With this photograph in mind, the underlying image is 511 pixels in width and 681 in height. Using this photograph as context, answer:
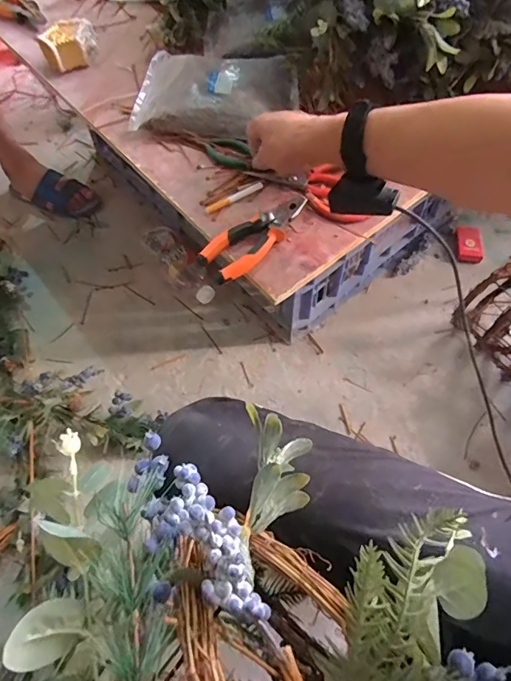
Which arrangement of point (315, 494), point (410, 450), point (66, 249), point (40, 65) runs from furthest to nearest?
point (66, 249), point (410, 450), point (40, 65), point (315, 494)

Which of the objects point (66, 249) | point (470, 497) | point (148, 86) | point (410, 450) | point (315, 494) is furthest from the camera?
point (66, 249)

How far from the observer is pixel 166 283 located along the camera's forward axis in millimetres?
1050

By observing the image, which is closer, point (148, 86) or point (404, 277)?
point (148, 86)

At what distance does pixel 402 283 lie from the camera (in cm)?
105.2

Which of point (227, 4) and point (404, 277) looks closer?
point (227, 4)

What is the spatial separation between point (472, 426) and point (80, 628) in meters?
0.836

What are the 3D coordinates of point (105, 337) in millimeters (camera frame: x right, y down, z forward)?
(-334, -7, 1002)

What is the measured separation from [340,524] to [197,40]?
2.498 ft

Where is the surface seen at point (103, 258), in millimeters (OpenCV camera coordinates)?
(-371, -200, 1095)

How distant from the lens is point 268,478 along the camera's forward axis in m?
0.313

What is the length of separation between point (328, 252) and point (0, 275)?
755 millimetres

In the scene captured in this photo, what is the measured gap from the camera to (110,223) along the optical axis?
1.144 metres

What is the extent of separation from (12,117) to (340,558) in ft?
4.864

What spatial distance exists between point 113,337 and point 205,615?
80.7cm

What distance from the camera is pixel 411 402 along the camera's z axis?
0.932 meters

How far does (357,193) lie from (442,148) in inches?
4.60

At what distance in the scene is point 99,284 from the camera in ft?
3.472

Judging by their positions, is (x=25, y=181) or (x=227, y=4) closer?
(x=227, y=4)

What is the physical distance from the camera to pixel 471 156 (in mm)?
358

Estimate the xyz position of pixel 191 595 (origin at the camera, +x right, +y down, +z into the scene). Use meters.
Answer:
(-0.039, 0.155, 0.274)

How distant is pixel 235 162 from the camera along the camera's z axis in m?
0.627

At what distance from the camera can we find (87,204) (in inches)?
44.73
